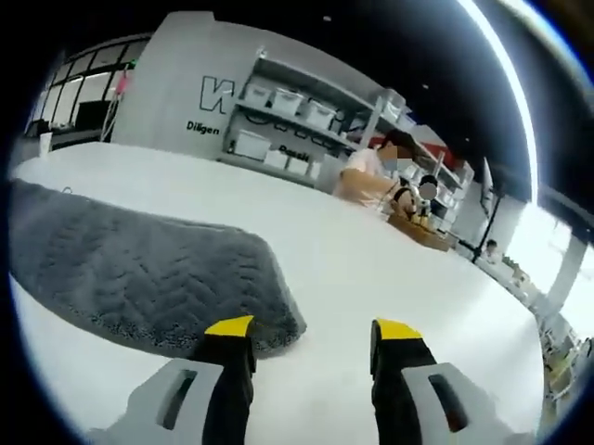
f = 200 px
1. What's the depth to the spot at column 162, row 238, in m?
~0.16 m
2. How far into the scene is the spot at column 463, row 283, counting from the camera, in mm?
~471 mm
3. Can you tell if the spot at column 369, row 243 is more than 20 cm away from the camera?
yep
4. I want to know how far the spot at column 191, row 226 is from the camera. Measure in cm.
~20 cm
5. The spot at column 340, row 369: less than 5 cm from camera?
nope
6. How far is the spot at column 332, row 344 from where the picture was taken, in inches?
~6 in
